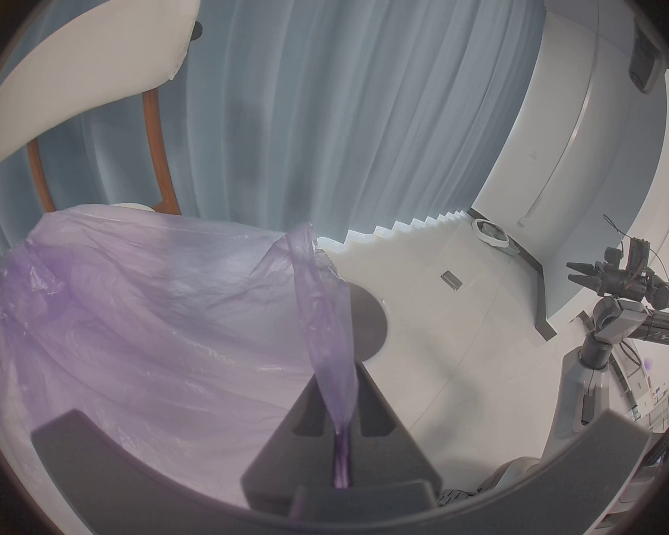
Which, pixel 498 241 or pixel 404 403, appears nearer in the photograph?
pixel 404 403

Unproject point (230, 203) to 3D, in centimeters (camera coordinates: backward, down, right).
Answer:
(-52.7, -19.2, -31.7)

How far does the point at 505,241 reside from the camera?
1.383 meters

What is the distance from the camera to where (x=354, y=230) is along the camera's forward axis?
3.344 ft

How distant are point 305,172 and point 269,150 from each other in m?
0.177

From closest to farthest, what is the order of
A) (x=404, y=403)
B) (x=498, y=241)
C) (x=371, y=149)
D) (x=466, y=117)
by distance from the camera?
1. (x=404, y=403)
2. (x=371, y=149)
3. (x=466, y=117)
4. (x=498, y=241)

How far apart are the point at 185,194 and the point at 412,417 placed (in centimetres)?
86.4

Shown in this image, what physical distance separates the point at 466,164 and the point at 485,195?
2.699ft

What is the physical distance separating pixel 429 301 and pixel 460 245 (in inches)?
29.68

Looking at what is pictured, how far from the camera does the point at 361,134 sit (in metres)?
0.603

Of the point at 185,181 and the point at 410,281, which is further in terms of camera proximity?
the point at 410,281

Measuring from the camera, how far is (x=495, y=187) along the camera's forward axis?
150.6 cm

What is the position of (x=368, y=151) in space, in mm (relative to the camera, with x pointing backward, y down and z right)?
(-638, -430, 124)

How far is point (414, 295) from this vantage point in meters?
0.838

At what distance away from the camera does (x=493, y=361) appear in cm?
64.5

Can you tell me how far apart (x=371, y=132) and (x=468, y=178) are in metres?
1.203

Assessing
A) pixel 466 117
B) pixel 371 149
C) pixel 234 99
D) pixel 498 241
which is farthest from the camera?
pixel 498 241

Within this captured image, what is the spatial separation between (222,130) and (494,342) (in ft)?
4.277

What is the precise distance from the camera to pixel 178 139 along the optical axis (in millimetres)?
282

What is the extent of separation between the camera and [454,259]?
1124mm

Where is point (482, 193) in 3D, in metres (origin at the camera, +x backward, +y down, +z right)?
(-1.636, -0.767, 1.560)

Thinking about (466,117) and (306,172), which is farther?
(466,117)

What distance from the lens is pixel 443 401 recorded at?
51.1cm
